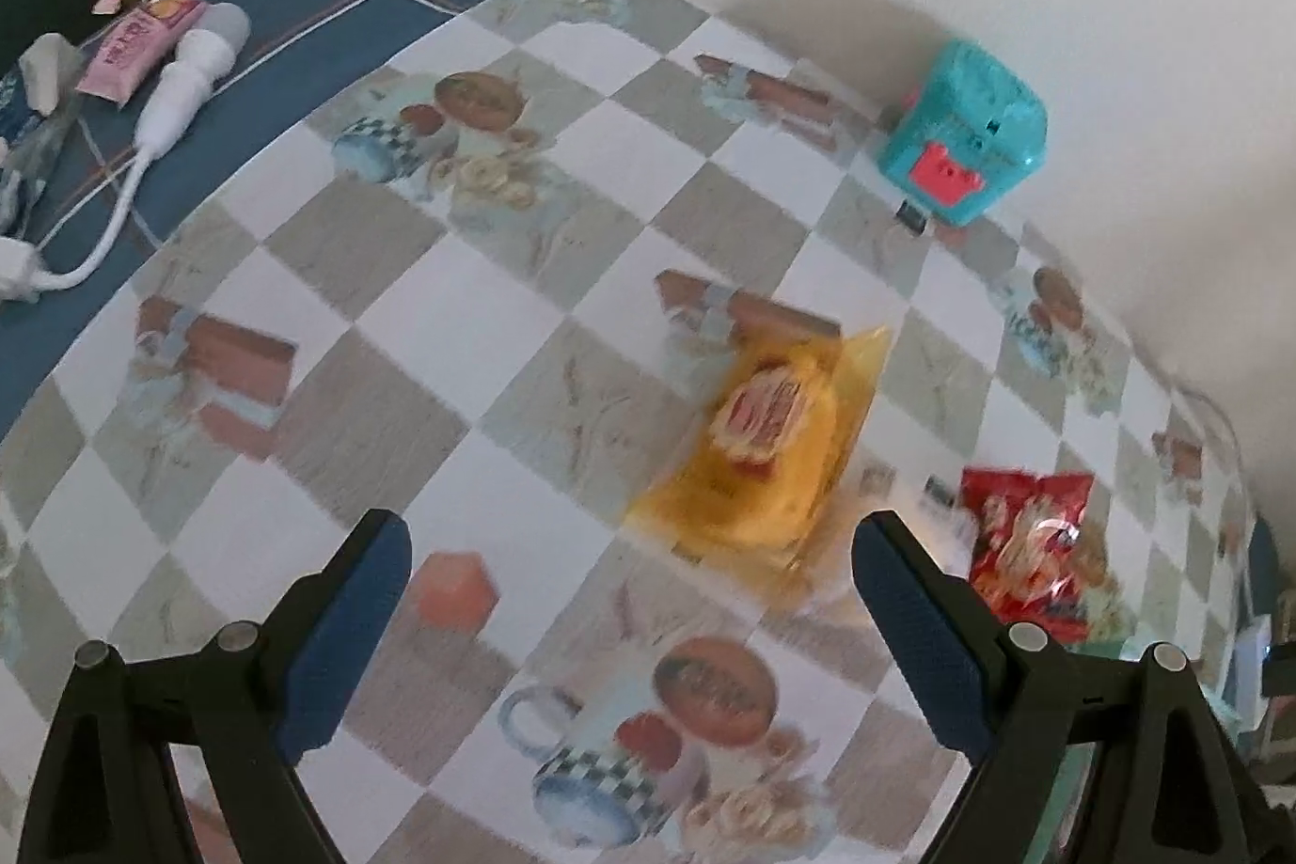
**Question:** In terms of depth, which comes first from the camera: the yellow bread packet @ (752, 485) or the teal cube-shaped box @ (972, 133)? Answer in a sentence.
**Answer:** In this photo, of the yellow bread packet @ (752, 485) and the teal cube-shaped box @ (972, 133), the one closer to the camera is the yellow bread packet.

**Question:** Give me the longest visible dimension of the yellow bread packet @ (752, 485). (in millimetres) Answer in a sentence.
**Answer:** Lengthwise, the yellow bread packet @ (752, 485) comes in at around 90 mm.

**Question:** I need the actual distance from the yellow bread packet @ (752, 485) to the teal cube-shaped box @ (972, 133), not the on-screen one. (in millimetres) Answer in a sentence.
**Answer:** The distance separating the yellow bread packet @ (752, 485) and the teal cube-shaped box @ (972, 133) is roughly 232 mm.

